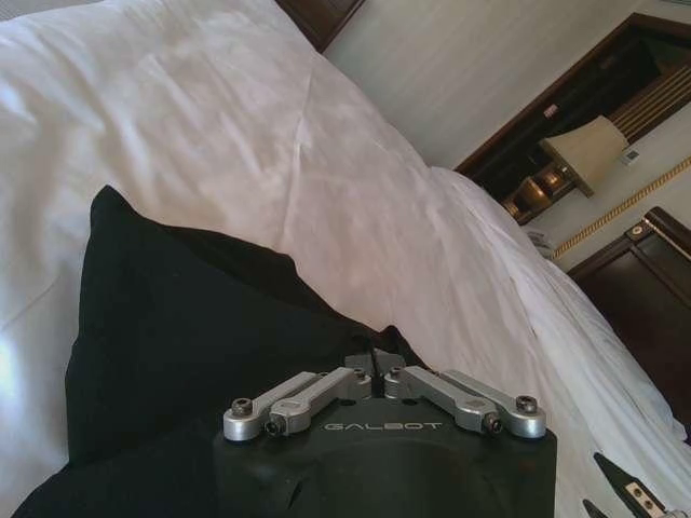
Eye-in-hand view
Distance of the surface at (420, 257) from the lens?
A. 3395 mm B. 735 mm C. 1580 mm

B

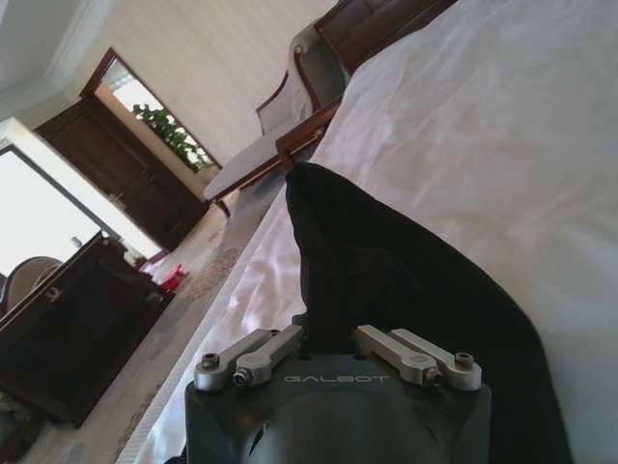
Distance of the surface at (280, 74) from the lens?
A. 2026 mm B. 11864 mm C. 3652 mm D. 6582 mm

C

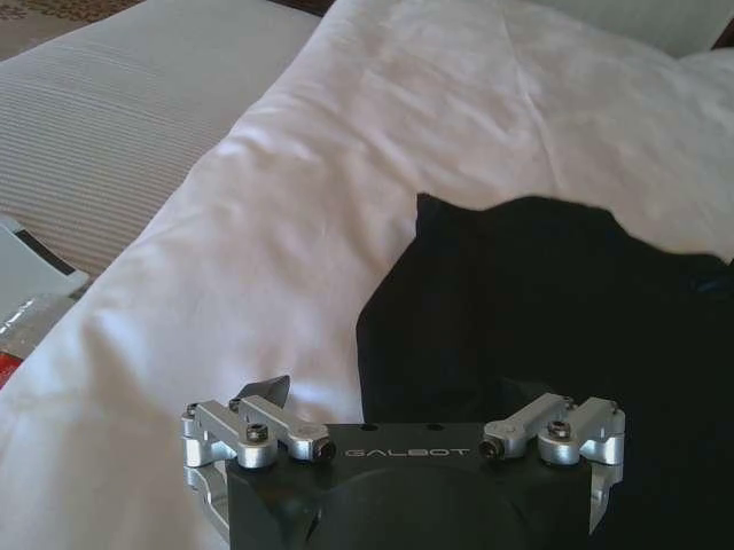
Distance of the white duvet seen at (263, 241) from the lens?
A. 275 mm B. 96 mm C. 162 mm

A

